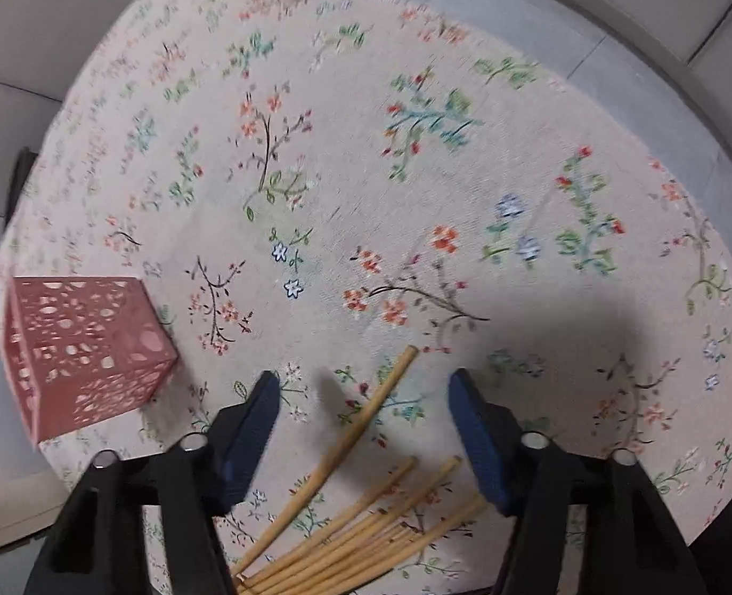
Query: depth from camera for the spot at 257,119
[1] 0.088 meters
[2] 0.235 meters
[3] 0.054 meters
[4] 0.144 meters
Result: [4] 0.144 meters
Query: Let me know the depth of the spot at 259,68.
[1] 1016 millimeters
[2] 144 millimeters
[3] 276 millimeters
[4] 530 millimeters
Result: [2] 144 millimeters
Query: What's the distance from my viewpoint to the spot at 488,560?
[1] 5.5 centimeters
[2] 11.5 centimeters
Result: [2] 11.5 centimeters
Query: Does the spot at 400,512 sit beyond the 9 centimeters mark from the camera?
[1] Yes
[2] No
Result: [1] Yes
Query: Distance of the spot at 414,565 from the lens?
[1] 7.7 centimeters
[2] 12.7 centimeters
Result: [2] 12.7 centimeters
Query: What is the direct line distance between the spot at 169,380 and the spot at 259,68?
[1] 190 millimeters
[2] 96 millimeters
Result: [1] 190 millimeters
